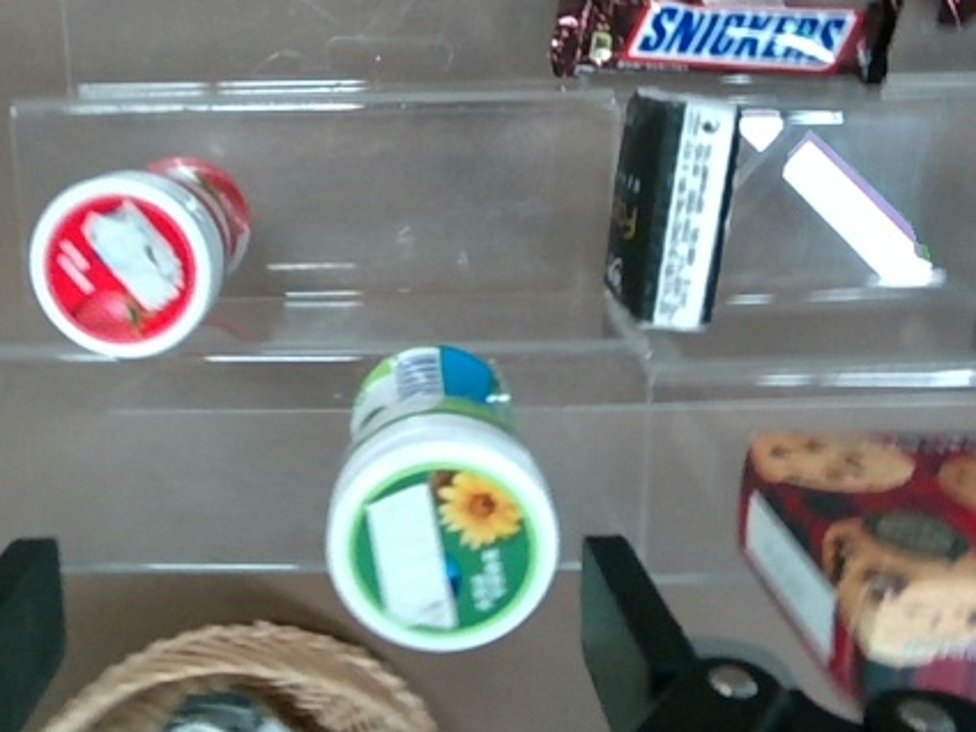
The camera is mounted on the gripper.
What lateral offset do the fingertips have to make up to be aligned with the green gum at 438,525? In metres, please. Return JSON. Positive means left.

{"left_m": -0.023}

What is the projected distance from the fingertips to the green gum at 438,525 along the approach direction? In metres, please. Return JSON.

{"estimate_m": 0.052}

